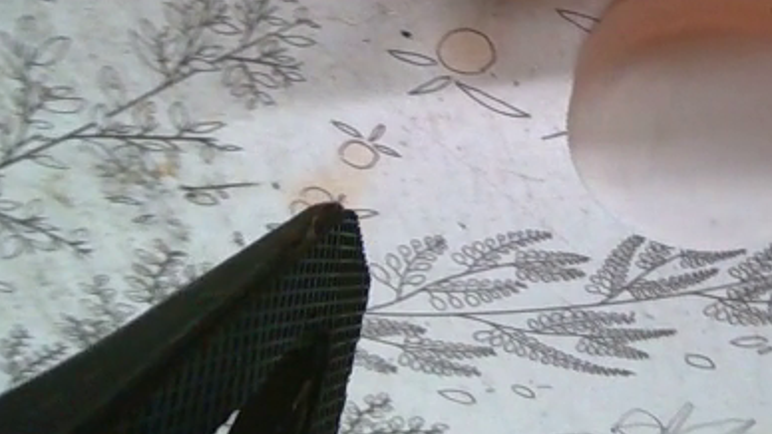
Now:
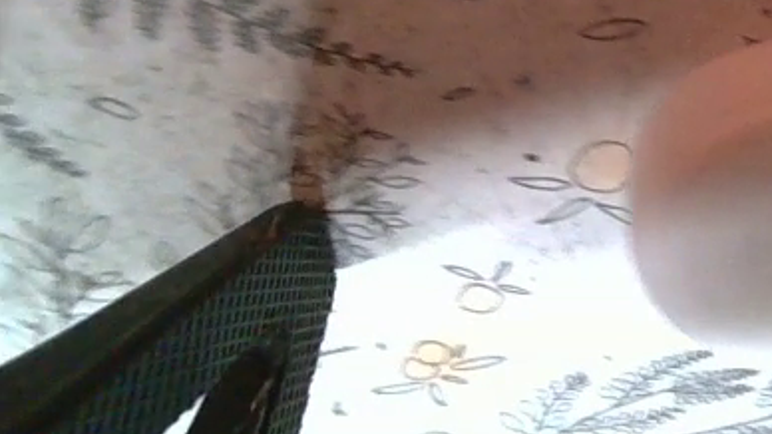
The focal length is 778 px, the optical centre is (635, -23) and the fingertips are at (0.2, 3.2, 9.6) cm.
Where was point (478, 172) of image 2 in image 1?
[363, 41]
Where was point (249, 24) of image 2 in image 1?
out of view
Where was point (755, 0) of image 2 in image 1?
out of view
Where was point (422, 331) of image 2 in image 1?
[310, 177]
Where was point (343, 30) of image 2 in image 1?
out of view
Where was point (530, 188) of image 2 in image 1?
[404, 61]
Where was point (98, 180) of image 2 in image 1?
[62, 5]
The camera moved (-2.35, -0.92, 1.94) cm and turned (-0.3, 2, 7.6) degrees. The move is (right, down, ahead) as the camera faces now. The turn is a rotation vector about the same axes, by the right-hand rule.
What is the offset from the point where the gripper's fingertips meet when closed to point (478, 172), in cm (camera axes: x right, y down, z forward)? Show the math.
Match in image 1: (363, 41)
Lens distortion: small
Without the rotation = (363, 41) rotated by (0.3, -2, -7.6) degrees = (343, 75)
Shift in x = 343 - 478 = -135 px
Pixels from centre = 343 - 635 = -292 px
Depth = (focal length × move right - pixels from centre × move ahead) / shift = (778 × (-2.35) - (-292) × 1.94) / (-135) = (-1828.3 - (-566.48)) / (-135) = -1261.82 / (-135) = 9.3 cm
Right of the camera = (x - centre x) × depth / focal length = (478 - 635) × 9.3 / 778 = -1.9 cm
Down from the camera = (y - centre y) × depth / focal length = (172 - (-23)) × 9.3 / 778 = 2.3 cm
From the fingertips = (right, down, depth) - fingertips = (-1.9, 2.3, 9.3) - (0.2, 3.2, 9.6) = (-2.1, -0.9, -0.3) cm
Between the fingers? maybe
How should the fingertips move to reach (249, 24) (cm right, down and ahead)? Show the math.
Match in image 1: out of view, so can't triangulate
Depth ≈ 8.3 cm
Right of the camera = (x - centre x) × depth / focal length = (249 - 635) × 8.3 / 778 = -4.1 cm
Down from the camera = (y - centre y) × depth / focal length = (24 - (-23)) × 8.3 / 778 = 0.5 cm
From the fingertips = (right, down, depth) - fingertips = (-4.1, 0.5, 8.3) - (0.2, 3.2, 9.6) = (-4.3, -2.7, -1.3) cm
Between the fingers? no
